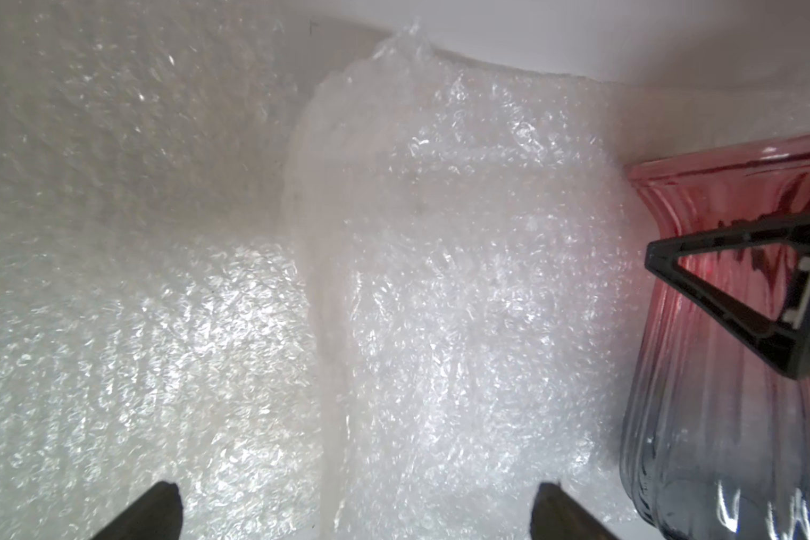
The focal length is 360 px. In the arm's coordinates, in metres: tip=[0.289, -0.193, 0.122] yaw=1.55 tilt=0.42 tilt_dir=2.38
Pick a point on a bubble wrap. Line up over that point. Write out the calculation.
Bubble wrap: at (428, 284)
Spot straight below the gripper: (300, 364)
Gap right in the image ≈ 0.073 m
Gap up in the image ≈ 0.039 m
Image right, in the arm's axes = (cos(yaw), sin(yaw)) = (cos(1.55), sin(1.55)) = (0.021, 1.000)
Image up, in the arm's axes = (-sin(yaw), cos(yaw)) = (-1.000, 0.021)
Move = gap right × image right + gap up × image up = 0.073 × (0.021, 1.000) + 0.039 × (-1.000, 0.021) = (-0.037, 0.074) m
New position = tip + move = (0.289, -0.193) + (-0.037, 0.074) = (0.252, -0.119) m
Distance to move = √((-0.037)² + 0.074²) = 0.083 m
Lined up before moving (within 0.02 m)? 0.083 ≥ 0.02, so no
